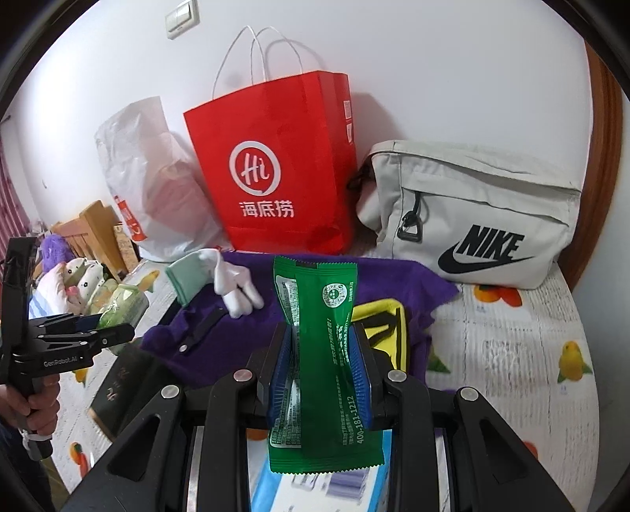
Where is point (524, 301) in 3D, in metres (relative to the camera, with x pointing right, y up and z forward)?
(0.300, -0.049, 0.259)

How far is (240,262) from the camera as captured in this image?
0.366 m

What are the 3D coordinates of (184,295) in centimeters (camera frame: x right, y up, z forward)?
(-19.7, -4.0, 31.2)

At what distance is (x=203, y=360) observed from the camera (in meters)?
0.266

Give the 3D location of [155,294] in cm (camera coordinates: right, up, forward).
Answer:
(-30.9, -5.1, 37.8)

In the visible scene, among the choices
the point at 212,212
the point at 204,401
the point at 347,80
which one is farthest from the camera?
the point at 212,212

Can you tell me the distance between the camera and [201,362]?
263 millimetres

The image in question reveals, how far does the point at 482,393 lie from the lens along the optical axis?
0.621ft

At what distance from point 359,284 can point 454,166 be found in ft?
0.649

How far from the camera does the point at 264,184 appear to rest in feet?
1.066

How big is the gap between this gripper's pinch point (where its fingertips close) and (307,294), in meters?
0.026

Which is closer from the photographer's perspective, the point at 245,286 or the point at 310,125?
the point at 310,125

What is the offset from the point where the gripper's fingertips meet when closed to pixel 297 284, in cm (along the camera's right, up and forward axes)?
(-1.5, 2.6, 1.7)

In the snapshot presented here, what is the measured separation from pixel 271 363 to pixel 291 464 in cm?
4.9

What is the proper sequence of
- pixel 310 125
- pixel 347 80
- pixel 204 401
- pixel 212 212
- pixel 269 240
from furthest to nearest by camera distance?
1. pixel 212 212
2. pixel 269 240
3. pixel 347 80
4. pixel 310 125
5. pixel 204 401

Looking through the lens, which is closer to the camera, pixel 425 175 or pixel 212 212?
pixel 425 175

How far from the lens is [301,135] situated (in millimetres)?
263

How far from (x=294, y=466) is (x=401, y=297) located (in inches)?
9.39

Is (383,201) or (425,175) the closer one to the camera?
(425,175)

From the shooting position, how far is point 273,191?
0.328m

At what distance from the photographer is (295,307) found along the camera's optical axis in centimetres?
13.7

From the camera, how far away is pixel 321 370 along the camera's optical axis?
0.112 metres

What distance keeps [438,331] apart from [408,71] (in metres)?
0.378

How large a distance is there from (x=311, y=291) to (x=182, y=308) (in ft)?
0.884

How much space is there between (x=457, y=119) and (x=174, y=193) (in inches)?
19.41

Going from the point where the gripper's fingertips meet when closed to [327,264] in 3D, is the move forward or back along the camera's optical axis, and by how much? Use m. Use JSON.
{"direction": "forward", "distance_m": 0.025}

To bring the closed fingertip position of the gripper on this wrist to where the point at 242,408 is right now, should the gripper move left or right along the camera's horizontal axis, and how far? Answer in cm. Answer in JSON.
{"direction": "left", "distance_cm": 2.5}
